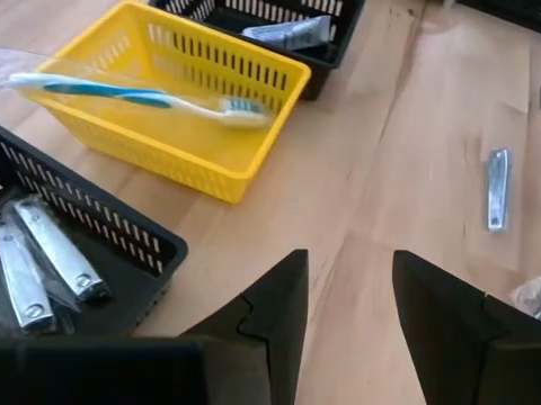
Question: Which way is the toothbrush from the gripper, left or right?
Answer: left

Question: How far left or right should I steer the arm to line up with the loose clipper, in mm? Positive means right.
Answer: +137

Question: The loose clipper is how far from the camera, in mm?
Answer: 301

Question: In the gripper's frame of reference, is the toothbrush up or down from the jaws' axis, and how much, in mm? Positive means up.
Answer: +42

